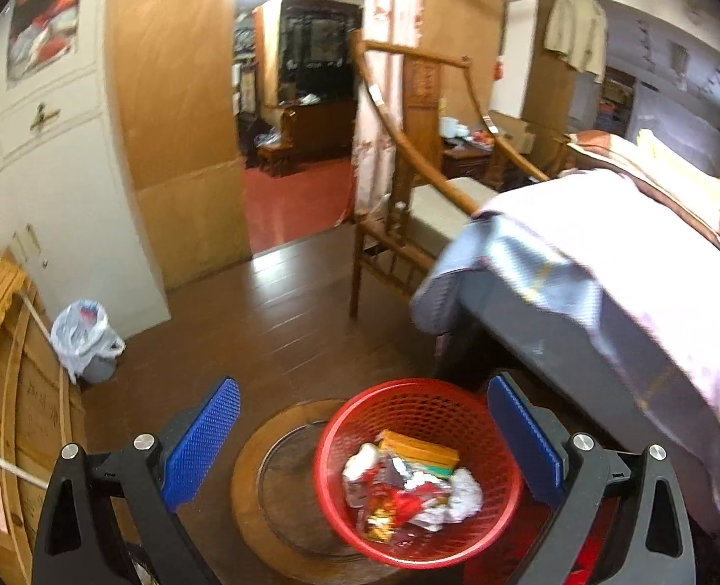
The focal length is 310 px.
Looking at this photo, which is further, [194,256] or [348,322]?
[194,256]

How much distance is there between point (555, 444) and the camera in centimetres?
6.2

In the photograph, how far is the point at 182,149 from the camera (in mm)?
1062

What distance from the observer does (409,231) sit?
0.807 m

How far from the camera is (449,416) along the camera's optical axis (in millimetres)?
339

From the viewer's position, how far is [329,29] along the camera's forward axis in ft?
8.870

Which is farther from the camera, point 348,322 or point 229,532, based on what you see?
point 348,322

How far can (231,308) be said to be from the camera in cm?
121.0

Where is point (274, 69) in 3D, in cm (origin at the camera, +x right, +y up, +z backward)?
(-98.6, 253.4, -270.2)

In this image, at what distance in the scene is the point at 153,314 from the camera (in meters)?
1.035

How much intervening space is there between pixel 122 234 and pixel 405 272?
959 millimetres

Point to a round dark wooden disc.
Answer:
[274, 470]

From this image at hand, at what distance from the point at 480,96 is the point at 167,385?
283.5 cm

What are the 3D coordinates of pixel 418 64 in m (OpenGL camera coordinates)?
(0.180, 0.711, -0.747)

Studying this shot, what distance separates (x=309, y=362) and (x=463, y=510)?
0.826 m

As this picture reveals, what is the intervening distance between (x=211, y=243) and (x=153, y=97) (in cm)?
79.0

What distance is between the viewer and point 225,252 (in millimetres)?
1479

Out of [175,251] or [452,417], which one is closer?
[452,417]
